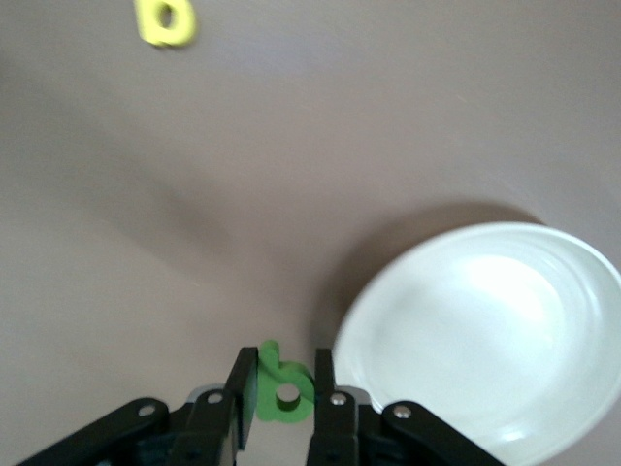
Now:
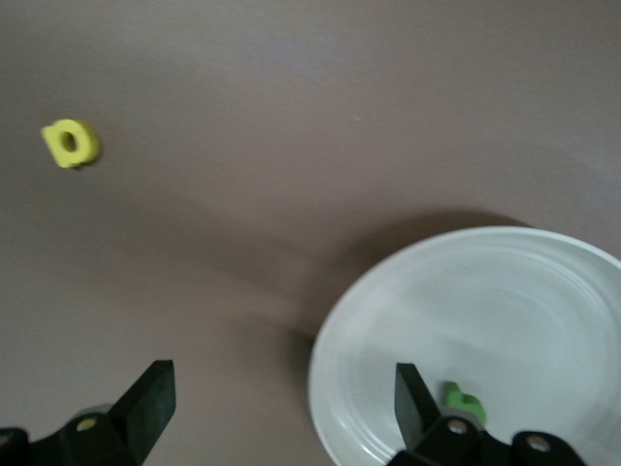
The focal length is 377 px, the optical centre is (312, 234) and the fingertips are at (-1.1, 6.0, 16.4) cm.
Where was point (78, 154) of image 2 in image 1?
[171, 33]
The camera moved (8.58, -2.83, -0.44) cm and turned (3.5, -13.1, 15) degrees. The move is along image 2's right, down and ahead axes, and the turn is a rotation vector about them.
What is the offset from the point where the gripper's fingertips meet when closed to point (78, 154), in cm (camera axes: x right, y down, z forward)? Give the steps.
Same point in image 1: (171, 33)
Lens distortion: small
Corrected for the turn = (171, 33) rotated by (-3.5, 13.1, -15) degrees = (225, 102)
Shift in x = 225 - 78 = 147 px
Pixels from centre = 225 - 312 = -87 px
Depth = (focal length * move right - pixels from centre * move ahead) / shift = (377 * 8.58 - (-87) * (-0.44)) / 147 = (3234.66 - 38.28) / 147 = 3196.38 / 147 = 21.7 cm
Right of the camera ≈ -13.7 cm
Down from the camera ≈ -4.7 cm
From the fingertips = (right, down, depth) - fingertips = (-13.7, -4.7, 21.7) - (-1.1, 6.0, 16.4) = (-12.6, -10.7, 5.3) cm
If I closed now, would that point be between the fingertips? no
